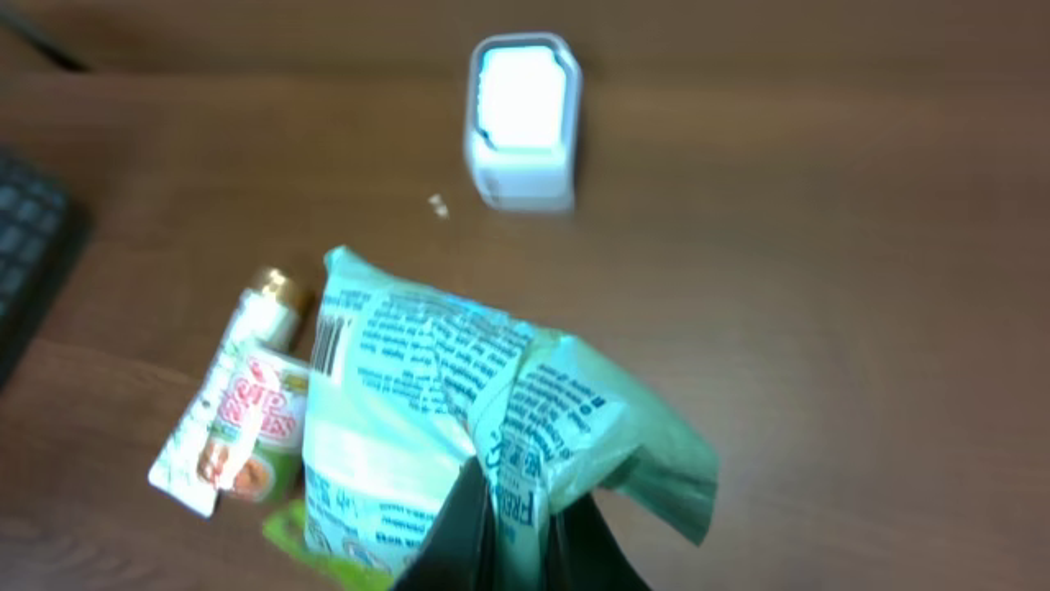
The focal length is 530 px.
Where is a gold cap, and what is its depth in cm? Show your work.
Location: (271, 281)
Endpoints: (257, 274), (309, 302)
Size in pixels = √((309 - 257)² + (302 - 274)²) = 59 px
Physical size ≈ 5.1 cm
Distance from the camera = focal length · physical size / size in pixels = 530 · 5.1 / 59 = 45.8 cm
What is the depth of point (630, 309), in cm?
43.8
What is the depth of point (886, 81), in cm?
46.1
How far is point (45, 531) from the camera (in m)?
0.488
